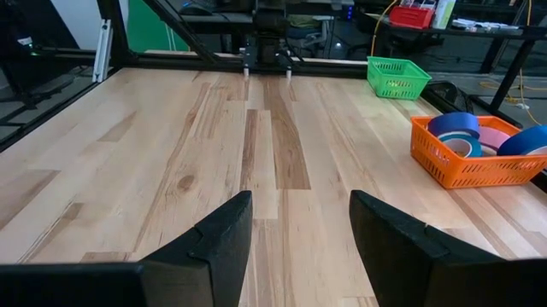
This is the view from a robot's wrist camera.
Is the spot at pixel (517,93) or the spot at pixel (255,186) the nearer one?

The spot at pixel (255,186)

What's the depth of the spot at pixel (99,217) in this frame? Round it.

Roughly 28 cm

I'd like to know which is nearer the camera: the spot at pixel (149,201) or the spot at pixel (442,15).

The spot at pixel (149,201)

